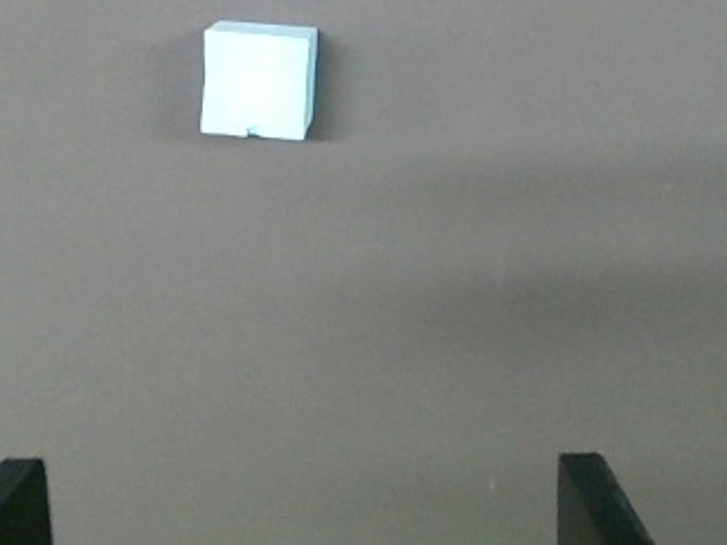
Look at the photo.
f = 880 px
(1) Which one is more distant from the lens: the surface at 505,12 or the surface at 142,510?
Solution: the surface at 142,510
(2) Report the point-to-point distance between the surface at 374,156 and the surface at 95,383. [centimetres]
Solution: ~26 centimetres
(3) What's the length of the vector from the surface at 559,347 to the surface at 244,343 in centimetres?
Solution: ~22 centimetres
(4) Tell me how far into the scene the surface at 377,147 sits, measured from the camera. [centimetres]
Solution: ~56 centimetres
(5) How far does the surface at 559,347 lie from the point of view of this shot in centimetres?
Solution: ~61 centimetres
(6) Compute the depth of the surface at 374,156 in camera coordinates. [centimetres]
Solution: ~57 centimetres
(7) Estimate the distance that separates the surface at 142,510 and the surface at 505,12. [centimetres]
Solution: ~44 centimetres
